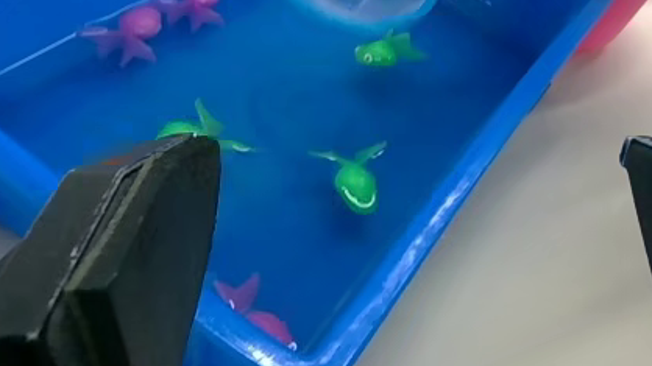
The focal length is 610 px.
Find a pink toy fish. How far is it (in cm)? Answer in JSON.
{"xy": [141, 25], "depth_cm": 27.5}
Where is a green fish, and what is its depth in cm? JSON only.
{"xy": [393, 49], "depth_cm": 32.7}
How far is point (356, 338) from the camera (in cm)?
16.2
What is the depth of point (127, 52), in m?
0.27
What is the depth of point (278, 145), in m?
0.28
